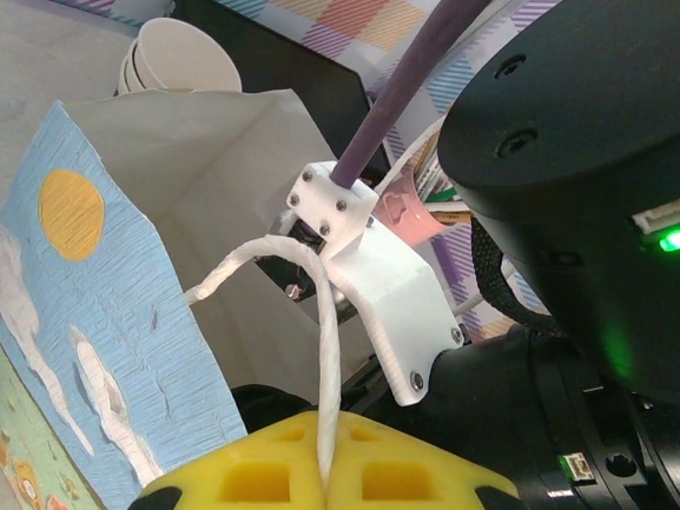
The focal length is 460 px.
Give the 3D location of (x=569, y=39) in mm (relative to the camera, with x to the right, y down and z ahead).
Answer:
(39, -36, 79)

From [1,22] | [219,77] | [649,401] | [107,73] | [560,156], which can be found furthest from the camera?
[107,73]

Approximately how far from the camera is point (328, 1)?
64.7cm

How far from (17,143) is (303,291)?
0.368 m

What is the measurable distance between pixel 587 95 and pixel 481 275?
2.75 inches

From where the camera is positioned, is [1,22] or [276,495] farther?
[1,22]

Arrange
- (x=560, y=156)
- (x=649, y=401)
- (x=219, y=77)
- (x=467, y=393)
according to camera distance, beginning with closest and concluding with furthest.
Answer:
(x=560, y=156) < (x=649, y=401) < (x=467, y=393) < (x=219, y=77)

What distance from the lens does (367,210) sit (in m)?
0.138

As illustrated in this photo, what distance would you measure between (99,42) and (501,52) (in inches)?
20.76

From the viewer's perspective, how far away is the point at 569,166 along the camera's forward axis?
62 millimetres

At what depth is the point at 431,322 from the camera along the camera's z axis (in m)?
0.159

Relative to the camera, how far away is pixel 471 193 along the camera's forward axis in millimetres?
76

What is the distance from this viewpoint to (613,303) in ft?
0.243

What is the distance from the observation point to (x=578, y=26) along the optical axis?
79 millimetres

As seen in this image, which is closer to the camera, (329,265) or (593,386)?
(593,386)

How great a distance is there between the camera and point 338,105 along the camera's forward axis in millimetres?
640

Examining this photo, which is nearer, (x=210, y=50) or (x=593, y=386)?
(x=593, y=386)

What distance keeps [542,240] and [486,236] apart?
1.97 inches

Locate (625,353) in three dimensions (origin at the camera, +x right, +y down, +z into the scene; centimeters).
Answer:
(5.0, 1.7, 8.2)

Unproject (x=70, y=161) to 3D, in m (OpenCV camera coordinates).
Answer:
(-0.089, -0.031, 0.149)

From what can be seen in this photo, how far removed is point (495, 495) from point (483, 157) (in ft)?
0.165

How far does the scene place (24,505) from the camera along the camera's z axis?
282 millimetres
